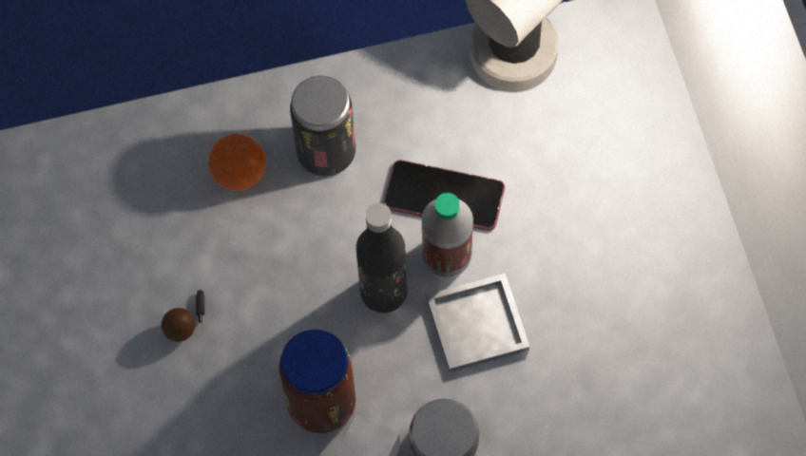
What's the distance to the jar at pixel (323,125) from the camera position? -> Approximately 7.7 feet
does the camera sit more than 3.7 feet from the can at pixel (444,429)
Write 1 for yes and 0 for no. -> 1
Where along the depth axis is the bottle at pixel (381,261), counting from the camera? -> Approximately 7.4 feet
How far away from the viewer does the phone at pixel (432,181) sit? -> Approximately 8.1 feet
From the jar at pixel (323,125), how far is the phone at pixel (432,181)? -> Approximately 0.6 feet
